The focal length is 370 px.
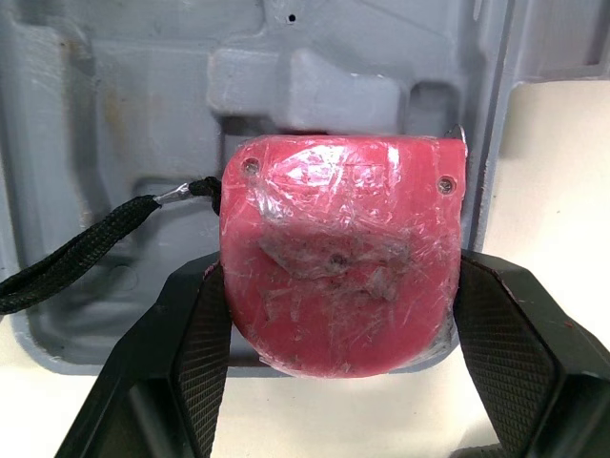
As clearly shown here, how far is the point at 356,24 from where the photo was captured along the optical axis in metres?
0.090

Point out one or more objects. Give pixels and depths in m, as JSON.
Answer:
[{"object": "red tape measure", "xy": [337, 261], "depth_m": 0.083}]

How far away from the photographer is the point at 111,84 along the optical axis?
0.288 ft

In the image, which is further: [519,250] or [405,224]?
[519,250]

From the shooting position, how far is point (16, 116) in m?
0.084

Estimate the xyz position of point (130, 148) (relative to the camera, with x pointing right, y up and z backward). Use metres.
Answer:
(-0.044, 0.020, -0.092)

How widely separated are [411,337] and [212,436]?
0.156 ft

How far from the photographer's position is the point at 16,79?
0.269ft

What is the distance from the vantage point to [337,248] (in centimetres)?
8.3

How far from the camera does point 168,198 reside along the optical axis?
0.314ft

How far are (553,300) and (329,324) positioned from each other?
4.5cm

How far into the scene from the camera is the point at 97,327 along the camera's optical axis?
0.328 feet

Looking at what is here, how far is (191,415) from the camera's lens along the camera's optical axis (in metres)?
0.063

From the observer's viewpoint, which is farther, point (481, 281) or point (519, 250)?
point (519, 250)

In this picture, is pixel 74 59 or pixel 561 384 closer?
pixel 561 384

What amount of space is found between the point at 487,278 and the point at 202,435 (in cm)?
6.5

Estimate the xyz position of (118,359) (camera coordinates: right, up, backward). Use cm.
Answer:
(-3.1, -2.2, -6.1)

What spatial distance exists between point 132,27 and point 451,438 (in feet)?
0.539
